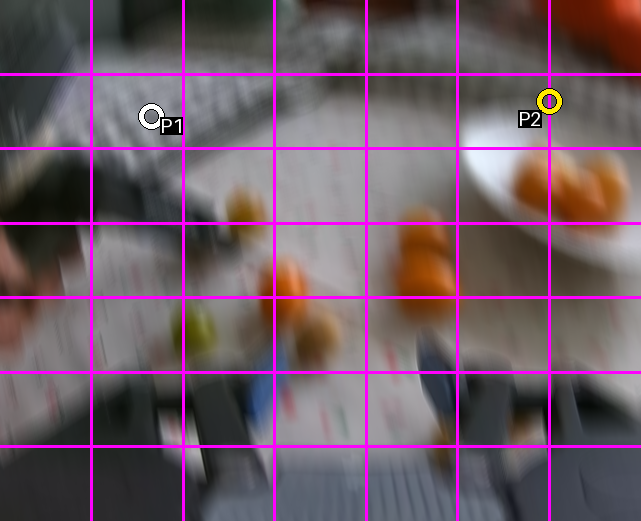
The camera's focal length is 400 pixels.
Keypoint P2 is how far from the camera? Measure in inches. 14.2 in
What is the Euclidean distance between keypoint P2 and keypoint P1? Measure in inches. 17.0 in
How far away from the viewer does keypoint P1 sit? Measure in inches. 14.5 in
